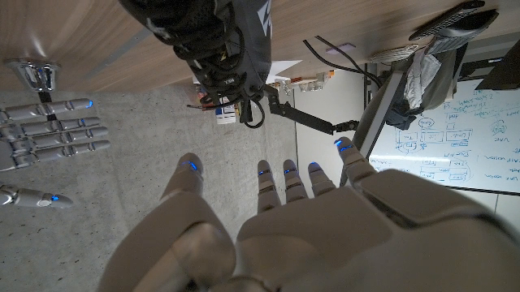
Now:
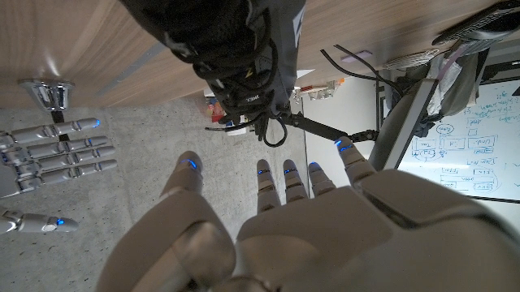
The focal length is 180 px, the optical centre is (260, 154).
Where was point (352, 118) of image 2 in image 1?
[341, 110]
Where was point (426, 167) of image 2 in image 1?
[407, 159]
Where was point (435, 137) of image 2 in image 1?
[416, 130]
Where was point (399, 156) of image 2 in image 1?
[371, 144]
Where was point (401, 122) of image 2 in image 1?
[375, 113]
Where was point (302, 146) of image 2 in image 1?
[293, 137]
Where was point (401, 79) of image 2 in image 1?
[386, 73]
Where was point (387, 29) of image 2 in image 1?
[363, 23]
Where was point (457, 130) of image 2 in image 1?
[437, 124]
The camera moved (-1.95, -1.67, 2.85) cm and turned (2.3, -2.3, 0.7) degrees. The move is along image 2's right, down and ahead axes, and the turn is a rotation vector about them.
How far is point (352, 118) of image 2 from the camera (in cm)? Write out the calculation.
In image 1: (341, 110)
Lens distortion: small
With the camera's turn undone = (341, 110) rotated by (-2.3, 2.3, -0.7) degrees = (349, 116)
Parallax in x = 349 - 352 = -3 px, too small to triangulate
Depth by eye ≈ 180.5 cm
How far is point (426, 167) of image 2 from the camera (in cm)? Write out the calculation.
In image 1: (407, 159)
Lens distortion: small
With the camera's turn undone = (407, 159) rotated by (-2.3, 2.3, -0.7) degrees = (420, 165)
Parallax in x = 420 - 426 = -6 px, too small to triangulate
Depth by eye ≈ 147.2 cm
